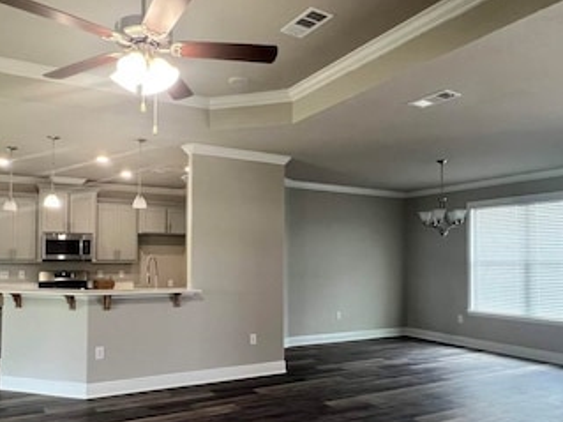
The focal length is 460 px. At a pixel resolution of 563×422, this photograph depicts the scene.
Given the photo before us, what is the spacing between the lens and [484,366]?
6260 mm

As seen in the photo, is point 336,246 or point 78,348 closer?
point 78,348

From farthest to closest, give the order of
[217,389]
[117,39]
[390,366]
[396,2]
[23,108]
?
[390,366] > [217,389] > [23,108] > [396,2] > [117,39]

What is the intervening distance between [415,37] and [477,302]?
18.5 ft

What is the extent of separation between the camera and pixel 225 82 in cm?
415

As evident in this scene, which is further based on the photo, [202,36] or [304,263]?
[304,263]

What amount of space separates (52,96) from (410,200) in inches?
271

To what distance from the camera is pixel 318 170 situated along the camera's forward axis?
265 inches

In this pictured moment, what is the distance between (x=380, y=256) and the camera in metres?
8.69

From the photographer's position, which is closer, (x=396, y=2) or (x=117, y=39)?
(x=117, y=39)

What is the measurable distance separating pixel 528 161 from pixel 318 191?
3.10 m

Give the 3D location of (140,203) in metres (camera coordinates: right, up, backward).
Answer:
(-2.02, 0.08, -6.35)

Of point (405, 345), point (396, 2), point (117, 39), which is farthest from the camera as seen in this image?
point (405, 345)

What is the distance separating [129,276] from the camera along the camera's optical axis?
7.67m

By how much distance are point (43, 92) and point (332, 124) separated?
8.39ft

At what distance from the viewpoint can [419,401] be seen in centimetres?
455

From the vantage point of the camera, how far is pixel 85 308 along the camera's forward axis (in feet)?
14.7

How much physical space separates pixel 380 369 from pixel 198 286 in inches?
103

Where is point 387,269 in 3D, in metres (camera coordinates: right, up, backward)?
(1.92, -1.13, -8.76)

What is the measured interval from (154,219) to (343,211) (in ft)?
10.9

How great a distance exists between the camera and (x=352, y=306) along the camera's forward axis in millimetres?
8256

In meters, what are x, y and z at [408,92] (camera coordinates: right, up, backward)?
(0.94, 0.88, -3.72)

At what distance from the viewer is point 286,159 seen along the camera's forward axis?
5.86 m
